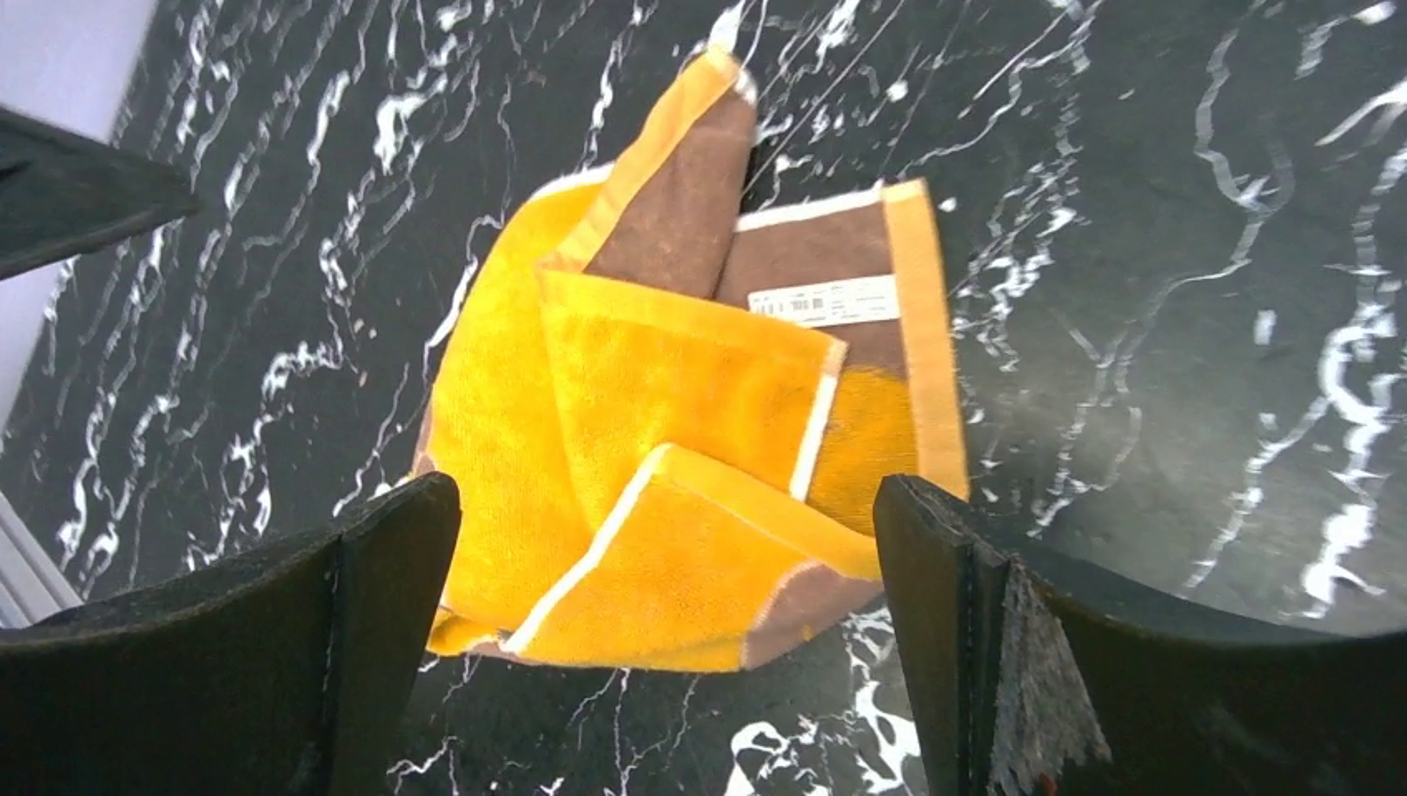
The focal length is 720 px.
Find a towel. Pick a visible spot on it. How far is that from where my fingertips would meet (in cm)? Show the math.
Where the fingertips would meet: at (664, 488), depth ≈ 14.9 cm
Towel: at (691, 388), depth ≈ 27.1 cm
Forward = object depth - fingertip depth = 27.1 - 14.9 = 12.2 cm
Right of the fingertips ≈ 0.3 cm
Down from the fingertips ≈ -2.3 cm
Straight-line distance = √(forward² + right² + down²) = √(12.2² + 0.3² + (-2.3)²) = 12.4 cm
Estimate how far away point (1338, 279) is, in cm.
20.6
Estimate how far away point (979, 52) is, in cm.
25.3
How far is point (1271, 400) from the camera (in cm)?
21.0
